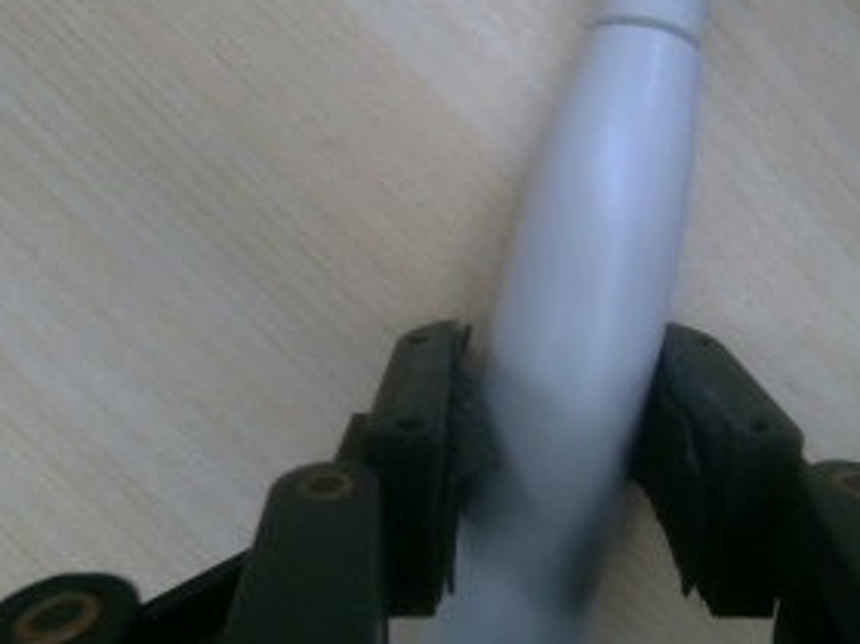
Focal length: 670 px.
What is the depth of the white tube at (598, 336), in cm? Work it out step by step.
Physical size ≈ 2.1 cm
Edge pixels: (494, 313), (656, 349)
Size in the image = √((656 - 494)² + (349 - 313)²) = 166 px
Depth = focal length · physical size / size in the image = 670 · 2.1 / 166 = 8.5 cm
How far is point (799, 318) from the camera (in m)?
0.114
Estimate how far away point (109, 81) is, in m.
0.111
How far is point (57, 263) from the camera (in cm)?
11.4
